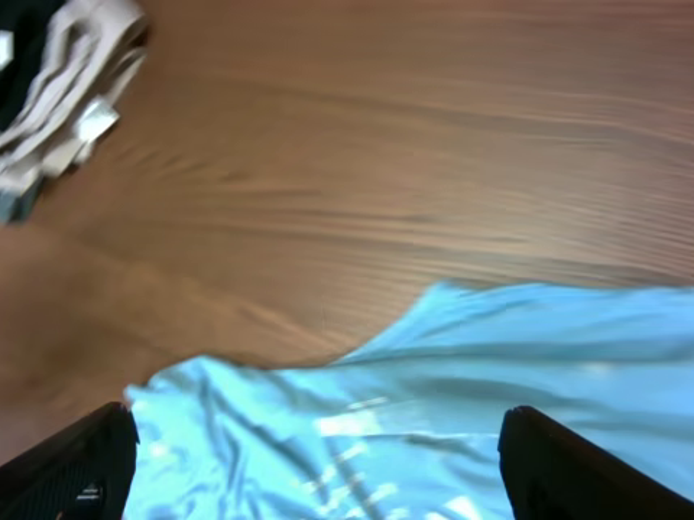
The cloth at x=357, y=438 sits 0.329 meters from the gripper's fingertips.
